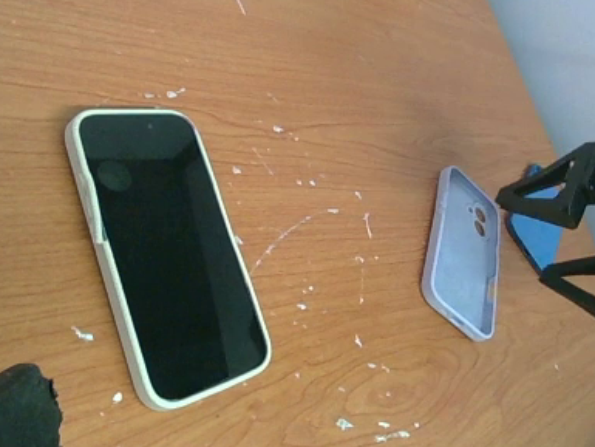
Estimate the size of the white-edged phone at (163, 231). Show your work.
Physical span ≈ 15.0 cm
Edge pixels: (127, 110), (211, 393)
Span in pixels = √((211 − 127)² + (393 − 110)²) = 295 px
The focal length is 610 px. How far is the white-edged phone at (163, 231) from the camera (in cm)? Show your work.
Distance from the camera = focal length × physical span / span in pixels = 610 × 15.0 / 295 = 31.0 cm
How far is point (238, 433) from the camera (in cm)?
30.0
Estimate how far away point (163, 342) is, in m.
0.28
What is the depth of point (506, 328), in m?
0.52
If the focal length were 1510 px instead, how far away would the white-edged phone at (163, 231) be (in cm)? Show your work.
Distance from the camera = focal length × physical span / span in pixels = 1510 × 15.0 / 295 = 76.8 cm
